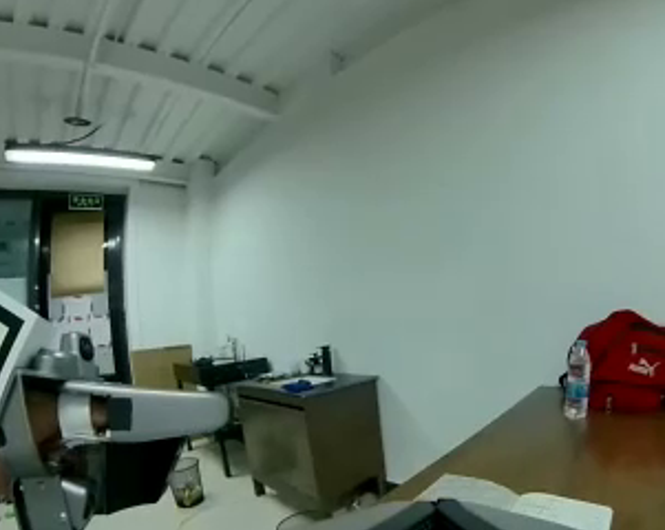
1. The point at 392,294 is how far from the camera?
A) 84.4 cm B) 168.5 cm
B) 168.5 cm
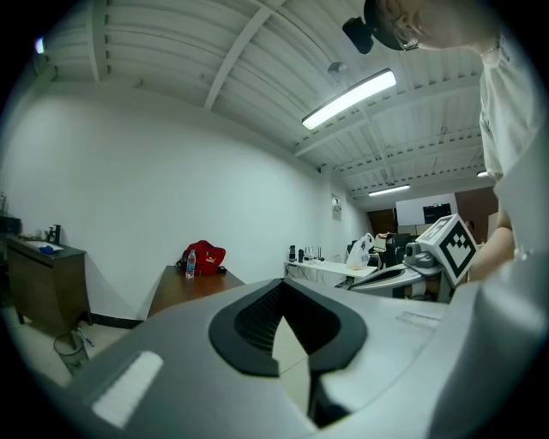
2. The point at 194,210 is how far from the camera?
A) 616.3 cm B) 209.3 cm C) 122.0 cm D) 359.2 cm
C) 122.0 cm
